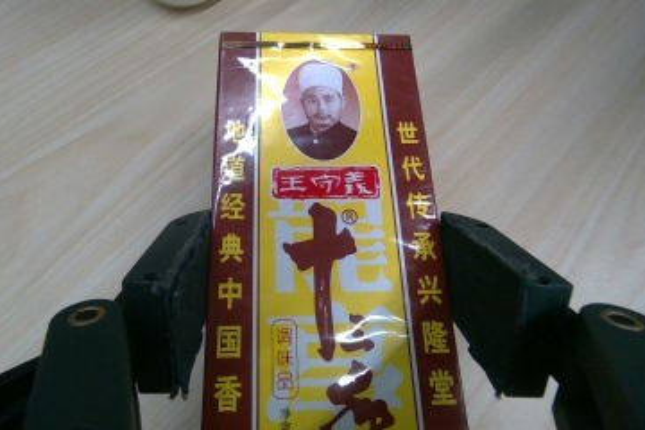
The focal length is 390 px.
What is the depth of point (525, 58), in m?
0.184
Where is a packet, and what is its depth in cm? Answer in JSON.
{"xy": [330, 341], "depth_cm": 7.8}
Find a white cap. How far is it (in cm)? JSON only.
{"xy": [319, 76], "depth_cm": 10.0}
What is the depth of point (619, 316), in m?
0.062
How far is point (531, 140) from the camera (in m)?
0.165
